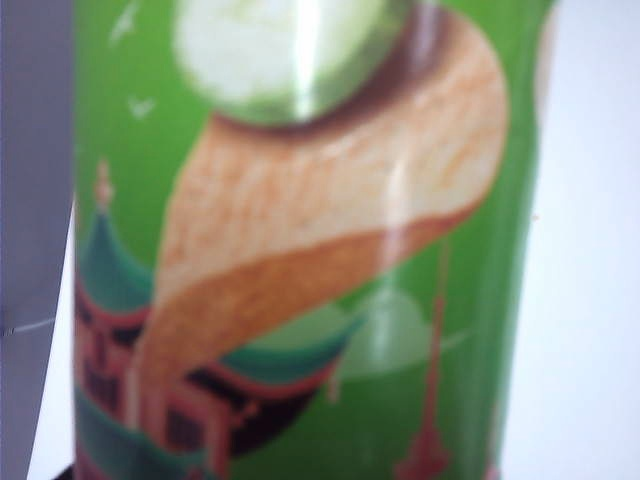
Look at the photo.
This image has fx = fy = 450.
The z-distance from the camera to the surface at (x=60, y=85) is 70.7 centimetres.
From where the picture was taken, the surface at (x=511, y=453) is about 23.2 centimetres away.
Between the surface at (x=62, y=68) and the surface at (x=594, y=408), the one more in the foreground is the surface at (x=594, y=408).
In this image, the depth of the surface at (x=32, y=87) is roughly 65.5 centimetres.
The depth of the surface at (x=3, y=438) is 66.0 centimetres.
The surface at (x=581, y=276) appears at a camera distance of 24.0 centimetres.
